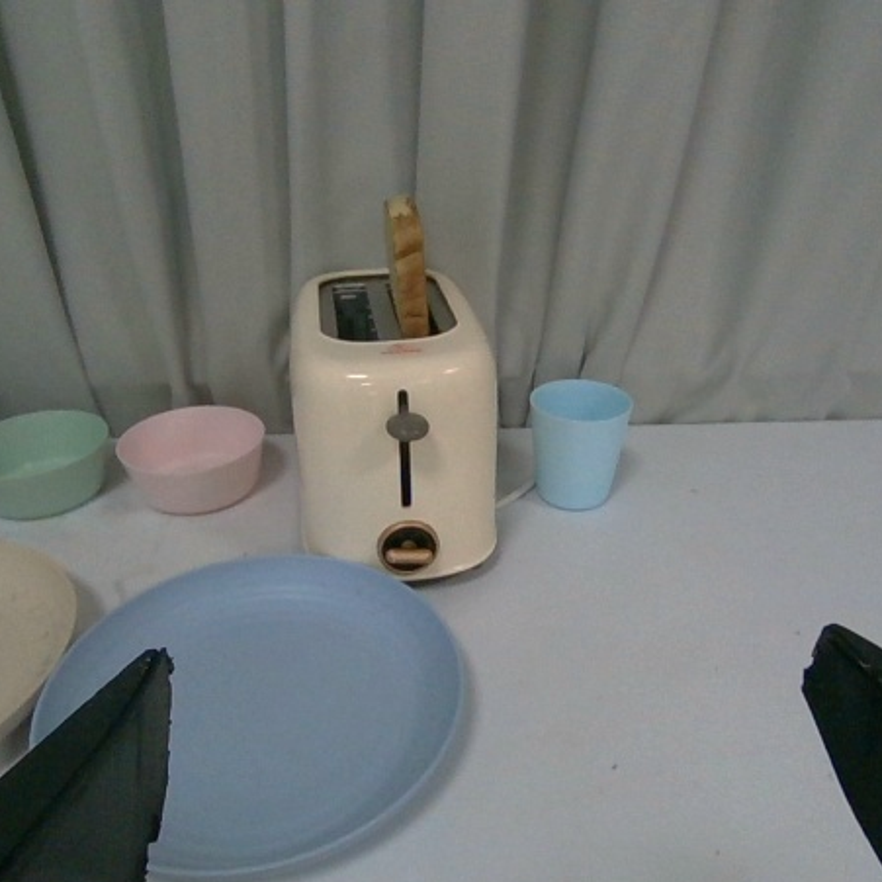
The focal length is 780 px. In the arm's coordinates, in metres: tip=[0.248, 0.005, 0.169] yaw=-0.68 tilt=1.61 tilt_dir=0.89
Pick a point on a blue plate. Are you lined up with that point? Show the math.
Blue plate: pixel (259, 706)
Going straight down, the gripper lands: below the image
Error right in the image ≈ -0.091 m
Error up in the image ≈ 0.249 m
Image right, in the arm's axes = (cos(yaw), sin(yaw)) = (cos(-0.68), sin(-0.68)) = (0.778, -0.629)
Image up, in the arm's axes = (-sin(yaw), cos(yaw)) = (0.629, 0.778)
Move = error right * image right + error up * image up = -0.091 * (0.778, -0.629) + 0.249 * (0.629, 0.778) = (0.086, 0.251) m
Target = tip + move = (0.248, 0.005) + (0.086, 0.251) = (0.334, 0.256) m
Length of the move = sqrt(0.086^2 + 0.251^2) = 0.265 m
Lined up (within 0.02 m)? 0.265 >= 0.02, so no
